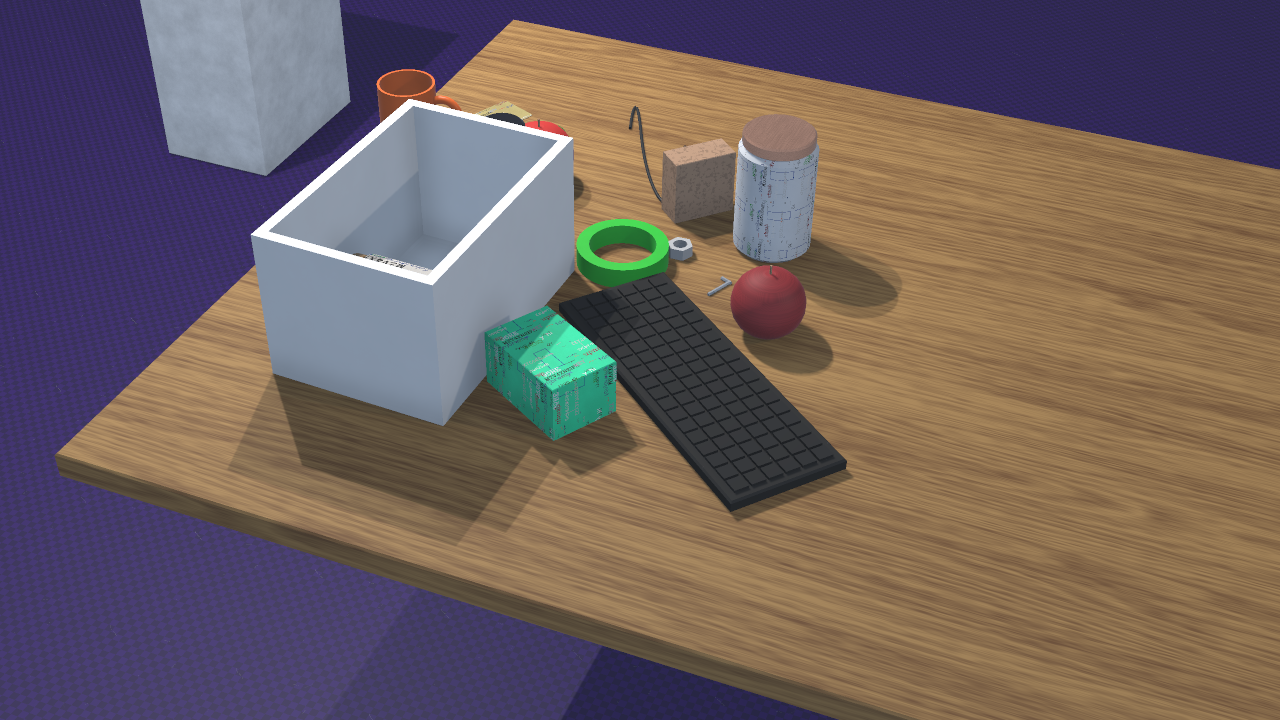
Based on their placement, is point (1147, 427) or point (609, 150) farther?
point (609, 150)

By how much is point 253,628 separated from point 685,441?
1.043m

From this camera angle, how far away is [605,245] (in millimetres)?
1825

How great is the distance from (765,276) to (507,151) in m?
0.313

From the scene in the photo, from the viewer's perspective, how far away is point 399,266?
5.361 ft

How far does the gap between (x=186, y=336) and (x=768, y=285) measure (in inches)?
24.26

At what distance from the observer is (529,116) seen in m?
2.060

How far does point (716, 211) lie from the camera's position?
1880 millimetres

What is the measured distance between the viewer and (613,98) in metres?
2.103

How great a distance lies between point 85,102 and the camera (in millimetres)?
3552

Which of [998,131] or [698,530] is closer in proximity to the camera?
[698,530]

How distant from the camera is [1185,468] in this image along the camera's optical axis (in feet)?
5.036

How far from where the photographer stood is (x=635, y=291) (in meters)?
1.725

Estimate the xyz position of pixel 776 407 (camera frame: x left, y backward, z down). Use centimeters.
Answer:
(-13.5, -157.1, 4.7)

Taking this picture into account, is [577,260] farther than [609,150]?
No

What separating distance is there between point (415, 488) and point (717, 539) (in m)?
0.290

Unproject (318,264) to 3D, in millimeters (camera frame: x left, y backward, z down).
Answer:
(306, -1509, -91)
